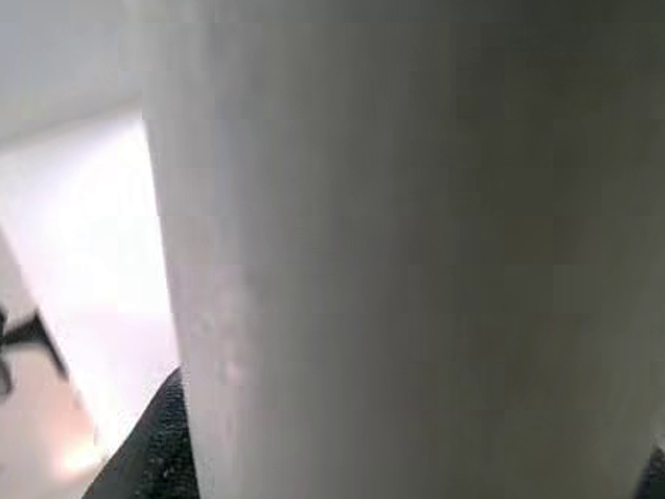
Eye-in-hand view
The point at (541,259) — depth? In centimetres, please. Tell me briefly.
The point at (541,259) lies at roughly 5.0 cm from the camera.
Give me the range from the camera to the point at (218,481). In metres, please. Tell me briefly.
In camera coordinates, the point at (218,481) has a depth of 0.056 m.
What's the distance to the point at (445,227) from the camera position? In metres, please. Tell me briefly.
The depth of the point at (445,227) is 0.048 m.
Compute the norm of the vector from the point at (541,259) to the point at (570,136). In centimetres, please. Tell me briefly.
The point at (541,259) and the point at (570,136) are 1.0 cm apart.
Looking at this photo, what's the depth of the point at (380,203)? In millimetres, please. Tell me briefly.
The distance from the camera to the point at (380,203) is 49 mm.
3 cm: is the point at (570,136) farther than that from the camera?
Yes.
